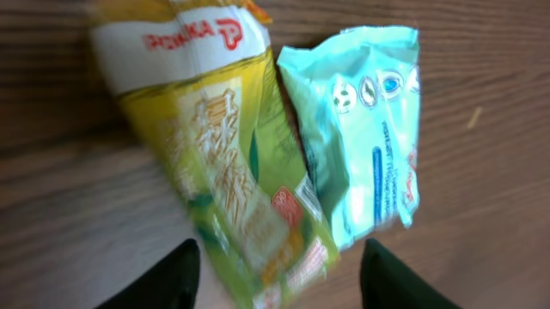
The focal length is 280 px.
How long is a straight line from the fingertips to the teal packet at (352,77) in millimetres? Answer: It's 81 mm.
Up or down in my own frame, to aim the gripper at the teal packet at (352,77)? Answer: It's up in the gripper's frame.
